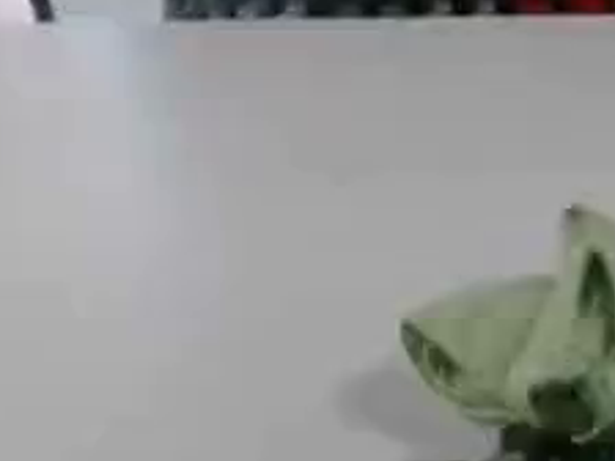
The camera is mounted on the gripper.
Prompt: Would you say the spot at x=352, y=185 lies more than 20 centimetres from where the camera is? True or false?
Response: true

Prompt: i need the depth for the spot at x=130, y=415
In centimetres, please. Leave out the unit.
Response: 26.6

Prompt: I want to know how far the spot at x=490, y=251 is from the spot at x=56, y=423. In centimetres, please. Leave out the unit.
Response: 14.6

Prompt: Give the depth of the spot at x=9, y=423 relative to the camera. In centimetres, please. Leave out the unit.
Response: 27.2

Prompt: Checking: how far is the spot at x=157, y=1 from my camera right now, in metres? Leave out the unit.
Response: 1.814

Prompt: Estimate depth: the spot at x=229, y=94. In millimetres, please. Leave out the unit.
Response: 487

